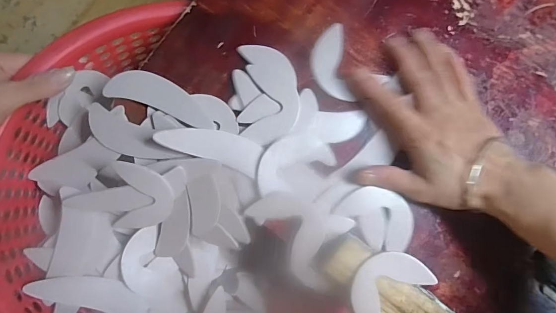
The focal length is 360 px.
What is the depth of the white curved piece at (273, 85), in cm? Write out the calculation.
Opposite edges: (259, 45), (265, 145)
Physical size ≈ 8.4 cm
Size in the image = √((265 − 259)² + (145 − 45)²) = 100 px
Distance = focal length × physical size ÷ size in the image = 360 × 8.4 ÷ 100 = 30.2 cm
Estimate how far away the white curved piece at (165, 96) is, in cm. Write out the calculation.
Opposite edges: (104, 88), (214, 126)
Physical size ≈ 9.7 cm
Size in the image = √((214 − 104)² + (126 − 88)²) = 116 px
Distance = focal length × physical size ÷ size in the image = 360 × 9.7 ÷ 116 = 30.1 cm
